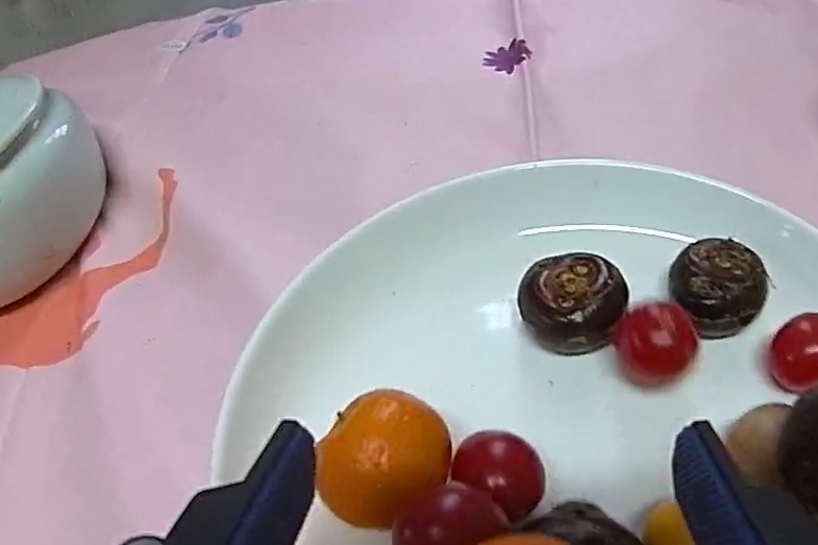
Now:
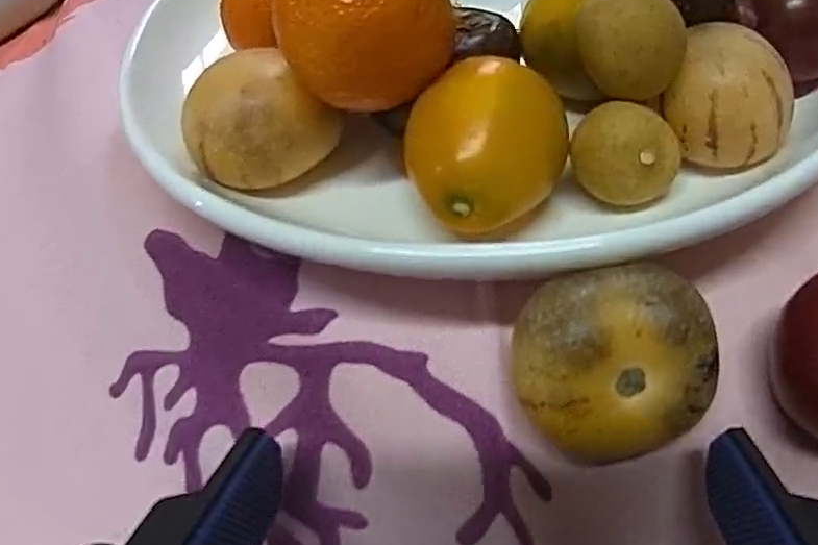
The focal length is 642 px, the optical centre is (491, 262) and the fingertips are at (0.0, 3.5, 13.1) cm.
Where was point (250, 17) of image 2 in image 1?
[353, 491]
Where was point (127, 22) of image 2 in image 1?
[165, 352]
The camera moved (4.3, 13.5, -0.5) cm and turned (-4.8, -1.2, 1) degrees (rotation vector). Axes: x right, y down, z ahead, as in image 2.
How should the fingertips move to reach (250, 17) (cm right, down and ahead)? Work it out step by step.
Match in image 1: (353, 491)
Lens distortion: too large to triangulate
Depth ≈ 18.3 cm
Right of the camera ≈ -7.7 cm
Down from the camera ≈ -7.8 cm
From the fingertips = (right, down, depth) - fingertips = (-7.7, -7.8, 18.3) - (0.0, 3.5, 13.1) = (-7.7, -11.3, 5.2) cm
If I closed now, would that point be between the fingertips? no
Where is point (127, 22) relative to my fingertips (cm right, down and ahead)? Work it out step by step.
Match in image 1: (165, 352)
Lens distortion: too large to triangulate
Depth ≈ 25.6 cm
Right of the camera ≈ -17.4 cm
Down from the camera ≈ -11.5 cm
From the fingertips = (right, down, depth) - fingertips = (-17.4, -11.5, 25.6) - (0.0, 3.5, 13.1) = (-17.4, -15.0, 12.5) cm
If I closed now, would that point be between the fingertips? no
